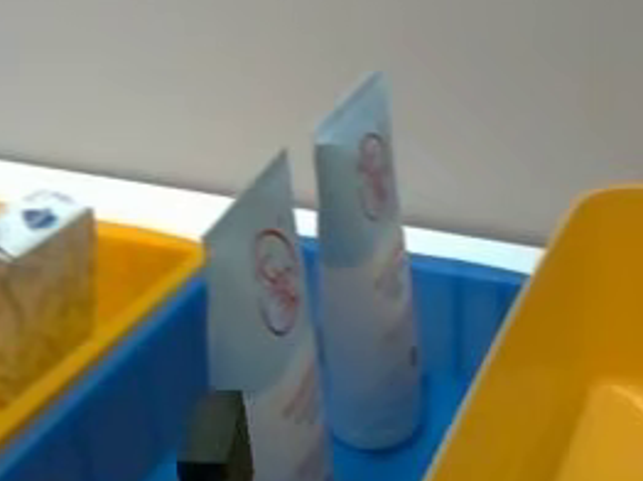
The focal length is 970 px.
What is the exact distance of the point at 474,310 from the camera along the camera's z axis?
0.47 meters

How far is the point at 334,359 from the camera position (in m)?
0.43

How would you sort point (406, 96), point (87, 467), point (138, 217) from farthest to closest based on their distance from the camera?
point (138, 217), point (406, 96), point (87, 467)

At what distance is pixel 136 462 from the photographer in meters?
0.44

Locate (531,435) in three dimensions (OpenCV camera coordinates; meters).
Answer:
(0.089, 0.083, 0.399)

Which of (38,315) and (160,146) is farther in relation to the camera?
(160,146)

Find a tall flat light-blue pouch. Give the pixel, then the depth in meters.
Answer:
(276, 384), 0.331 meters

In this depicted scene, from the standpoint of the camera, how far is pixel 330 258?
398 mm

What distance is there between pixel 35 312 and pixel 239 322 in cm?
18.6

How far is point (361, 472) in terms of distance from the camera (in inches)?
17.27

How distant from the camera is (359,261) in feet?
1.31

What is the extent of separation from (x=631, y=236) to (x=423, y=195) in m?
0.22

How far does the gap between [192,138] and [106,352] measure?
0.985 ft

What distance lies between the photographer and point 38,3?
69.5 cm

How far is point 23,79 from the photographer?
734mm

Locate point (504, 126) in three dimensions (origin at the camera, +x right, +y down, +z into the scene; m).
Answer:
(0.114, -0.070, 0.597)

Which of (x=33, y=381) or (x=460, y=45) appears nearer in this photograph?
(x=33, y=381)

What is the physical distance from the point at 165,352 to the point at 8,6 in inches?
14.38
